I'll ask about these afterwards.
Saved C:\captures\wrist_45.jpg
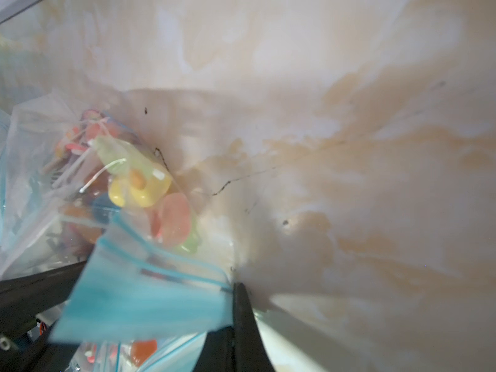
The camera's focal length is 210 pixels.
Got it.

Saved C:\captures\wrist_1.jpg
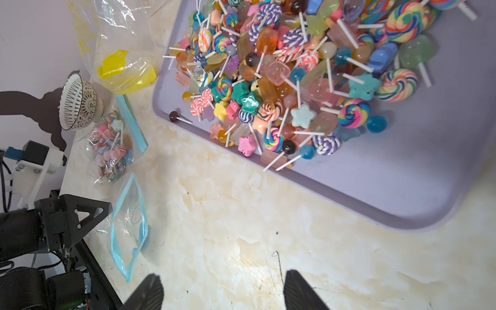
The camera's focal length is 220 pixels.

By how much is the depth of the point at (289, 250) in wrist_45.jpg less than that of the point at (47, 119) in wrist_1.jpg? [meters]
0.430 m.
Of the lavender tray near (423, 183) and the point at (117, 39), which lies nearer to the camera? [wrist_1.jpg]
The lavender tray near (423, 183).
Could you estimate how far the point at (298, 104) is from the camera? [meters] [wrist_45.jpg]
Around 0.067 m.
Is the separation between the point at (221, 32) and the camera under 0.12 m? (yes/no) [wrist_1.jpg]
No.
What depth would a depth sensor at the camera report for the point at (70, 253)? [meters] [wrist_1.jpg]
Around 0.443 m.
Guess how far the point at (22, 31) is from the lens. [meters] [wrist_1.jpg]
Around 0.431 m.
